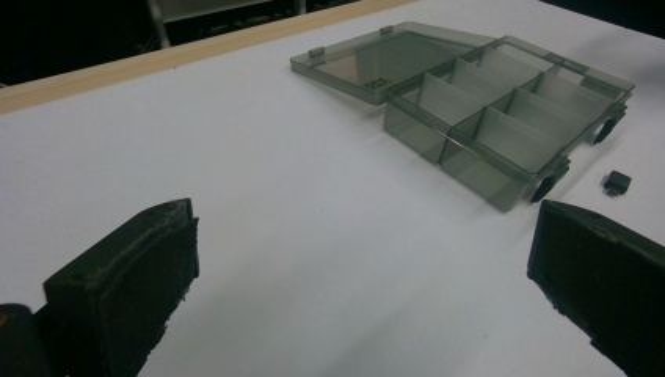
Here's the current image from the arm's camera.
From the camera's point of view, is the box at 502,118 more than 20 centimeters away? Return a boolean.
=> true
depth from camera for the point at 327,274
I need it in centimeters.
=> roughly 21.0 centimeters
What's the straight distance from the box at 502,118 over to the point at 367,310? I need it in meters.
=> roughly 0.181 meters
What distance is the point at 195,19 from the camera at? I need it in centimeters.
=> roughly 176.7 centimeters
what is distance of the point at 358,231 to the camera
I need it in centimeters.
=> roughly 23.3 centimeters
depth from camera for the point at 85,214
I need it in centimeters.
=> roughly 23.3 centimeters
